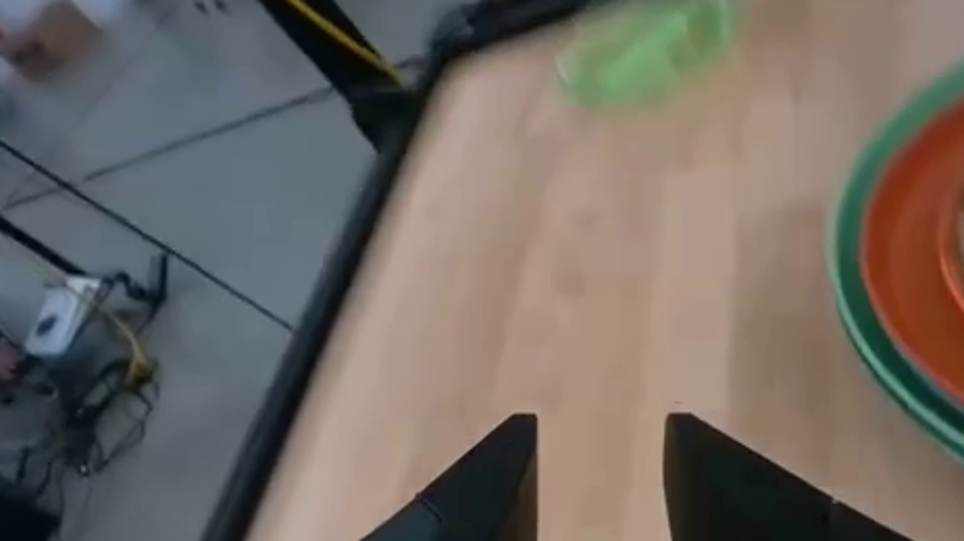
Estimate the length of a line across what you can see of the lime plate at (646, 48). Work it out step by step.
Physical span ≈ 14.1 cm
Edge pixels: (563, 88), (734, 3)
Span in pixels = √((734 − 563)² + (88 − 3)²) = 191 px
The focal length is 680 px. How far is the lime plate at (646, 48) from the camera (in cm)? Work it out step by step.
Distance = focal length × physical span ÷ span in pixels = 680 × 14.1 ÷ 191 = 50.2 cm
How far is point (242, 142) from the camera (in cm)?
311.9
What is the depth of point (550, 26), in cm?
60.3
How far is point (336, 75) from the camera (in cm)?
154.1
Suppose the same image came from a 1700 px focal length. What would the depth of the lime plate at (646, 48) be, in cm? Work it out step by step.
Distance = focal length × physical span ÷ span in pixels = 1700 × 14.1 ÷ 191 = 125.5 cm
